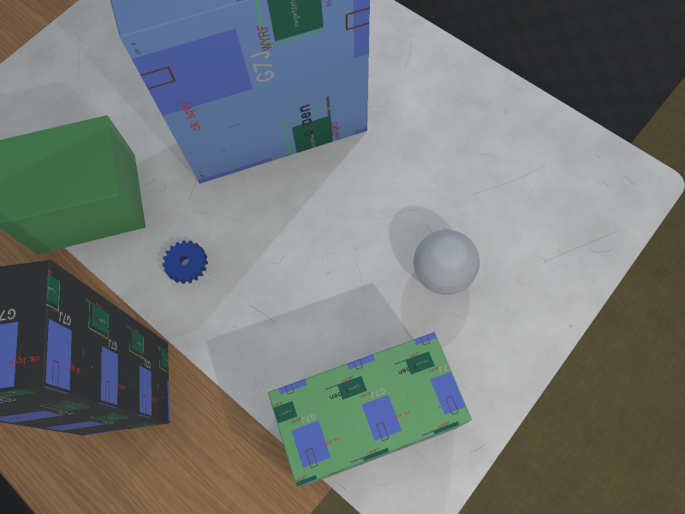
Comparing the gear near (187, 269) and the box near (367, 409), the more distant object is the gear.
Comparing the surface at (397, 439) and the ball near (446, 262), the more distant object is the ball near (446, 262).
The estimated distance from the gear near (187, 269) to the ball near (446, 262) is 23.3 centimetres.
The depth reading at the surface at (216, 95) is 46.7 centimetres.
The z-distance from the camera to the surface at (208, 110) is 47.9 centimetres.
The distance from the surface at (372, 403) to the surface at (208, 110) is 26.8 centimetres.
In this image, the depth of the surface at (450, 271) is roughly 48.1 centimetres.
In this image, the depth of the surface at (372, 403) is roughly 41.8 centimetres.
